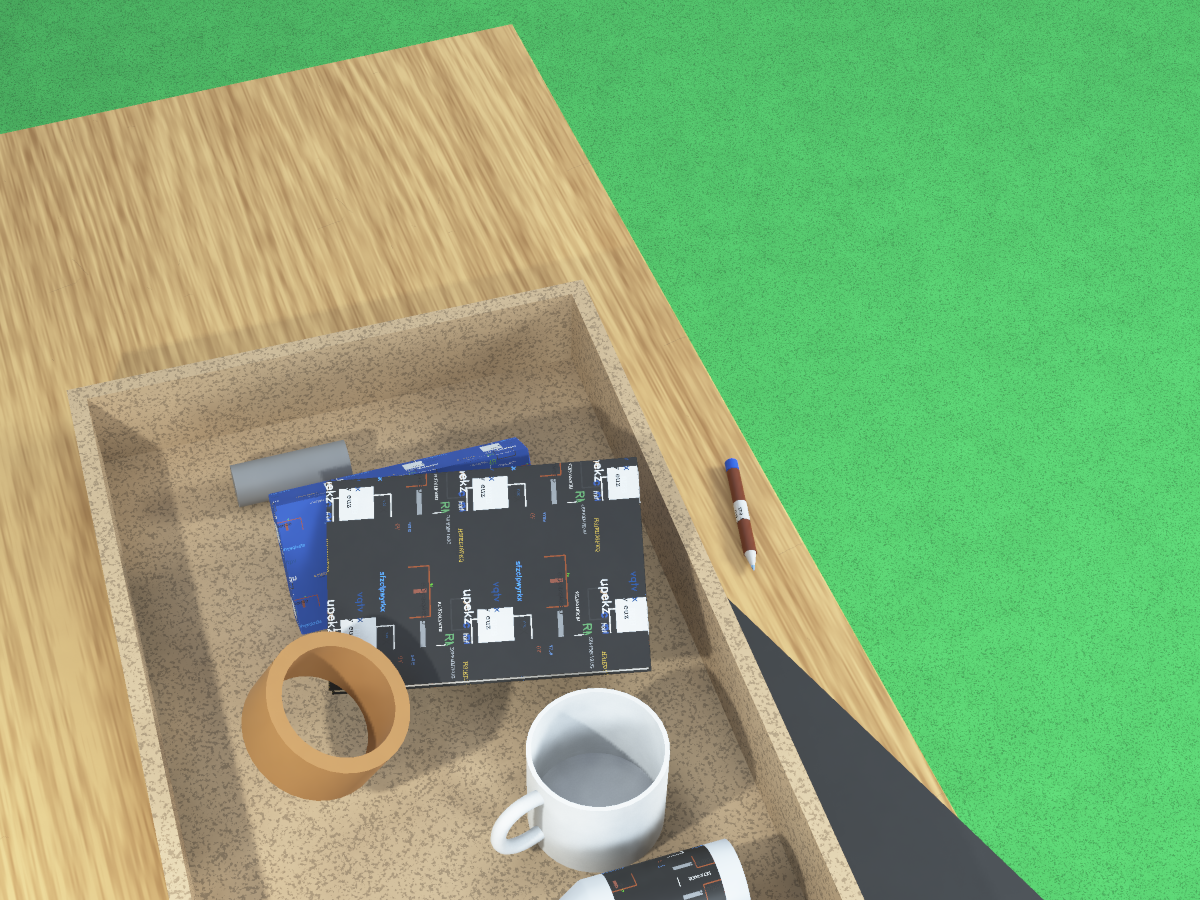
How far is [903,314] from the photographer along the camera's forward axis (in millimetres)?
2913

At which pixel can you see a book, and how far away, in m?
[492, 572], 1.324 m

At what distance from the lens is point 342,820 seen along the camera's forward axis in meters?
1.301

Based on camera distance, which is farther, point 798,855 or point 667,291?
point 667,291

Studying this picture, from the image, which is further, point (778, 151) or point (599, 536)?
point (778, 151)

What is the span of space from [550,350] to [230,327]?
0.868 feet

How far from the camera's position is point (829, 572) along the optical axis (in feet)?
8.516

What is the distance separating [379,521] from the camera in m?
1.343

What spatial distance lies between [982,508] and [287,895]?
1595 millimetres

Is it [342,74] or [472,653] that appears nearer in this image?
[472,653]

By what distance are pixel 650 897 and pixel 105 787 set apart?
38.2 cm

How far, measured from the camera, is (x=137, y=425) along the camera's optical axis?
4.865ft

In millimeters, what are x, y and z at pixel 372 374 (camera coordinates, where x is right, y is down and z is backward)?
(-176, -58, -1523)

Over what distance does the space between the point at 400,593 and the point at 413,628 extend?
2.6 centimetres

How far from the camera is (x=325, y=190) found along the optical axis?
1.712 meters

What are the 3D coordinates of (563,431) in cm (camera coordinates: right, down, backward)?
(-2.8, -1.4, -152.9)

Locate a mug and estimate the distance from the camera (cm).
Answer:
[591,770], 132.5 cm

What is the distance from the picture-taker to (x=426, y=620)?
1.317 metres

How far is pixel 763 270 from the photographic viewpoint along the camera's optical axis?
296.9 cm
